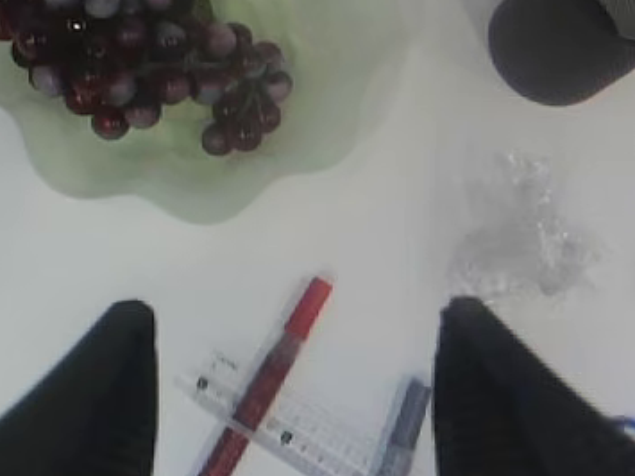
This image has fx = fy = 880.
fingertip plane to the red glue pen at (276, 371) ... 279 mm
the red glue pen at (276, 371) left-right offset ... Left by 7 mm
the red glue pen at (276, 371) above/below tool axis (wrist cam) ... Down by 208 mm
